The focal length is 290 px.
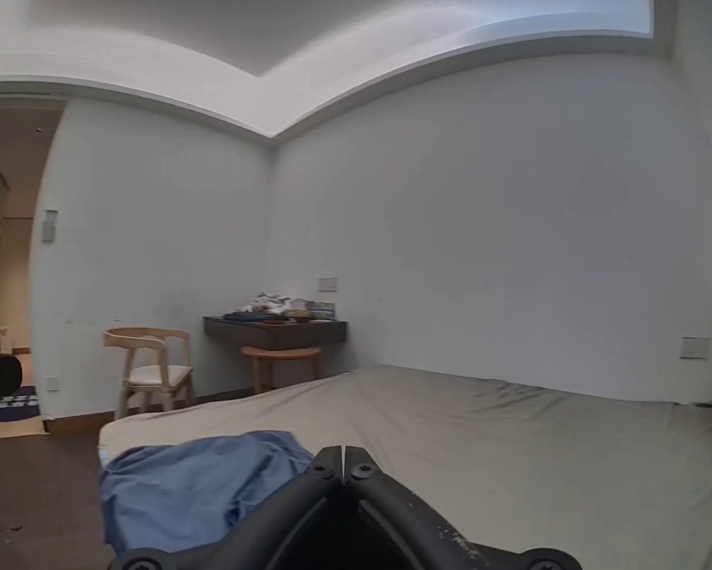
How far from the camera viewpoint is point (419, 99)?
1690 mm

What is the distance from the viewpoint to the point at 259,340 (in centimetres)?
155.2

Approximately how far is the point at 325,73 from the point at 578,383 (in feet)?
8.688

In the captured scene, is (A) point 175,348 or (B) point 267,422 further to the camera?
(A) point 175,348

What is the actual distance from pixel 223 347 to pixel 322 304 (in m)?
0.940

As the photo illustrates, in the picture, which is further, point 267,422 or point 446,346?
point 446,346

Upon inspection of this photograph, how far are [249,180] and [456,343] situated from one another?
218.6 cm

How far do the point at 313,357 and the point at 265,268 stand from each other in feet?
4.300

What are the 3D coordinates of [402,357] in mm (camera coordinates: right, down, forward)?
(273, 421, 1658)

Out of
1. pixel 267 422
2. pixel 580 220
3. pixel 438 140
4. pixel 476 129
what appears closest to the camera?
pixel 267 422

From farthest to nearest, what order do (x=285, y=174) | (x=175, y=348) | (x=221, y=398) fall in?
1. (x=285, y=174)
2. (x=221, y=398)
3. (x=175, y=348)

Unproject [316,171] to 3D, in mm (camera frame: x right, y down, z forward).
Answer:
(-310, -917, 2236)

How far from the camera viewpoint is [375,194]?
1864mm

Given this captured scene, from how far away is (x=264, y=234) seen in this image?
2.574 meters

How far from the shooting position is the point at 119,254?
158.5 cm

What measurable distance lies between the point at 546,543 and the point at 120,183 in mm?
2651

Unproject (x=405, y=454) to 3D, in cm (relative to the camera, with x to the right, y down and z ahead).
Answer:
(12.8, 42.2, 64.2)

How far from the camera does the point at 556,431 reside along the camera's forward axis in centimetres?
69.7

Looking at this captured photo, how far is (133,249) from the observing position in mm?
1670

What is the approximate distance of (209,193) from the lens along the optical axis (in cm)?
215.1

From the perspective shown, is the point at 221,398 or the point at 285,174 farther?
the point at 285,174

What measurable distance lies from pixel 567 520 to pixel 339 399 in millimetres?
887

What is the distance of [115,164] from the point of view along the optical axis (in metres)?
1.527
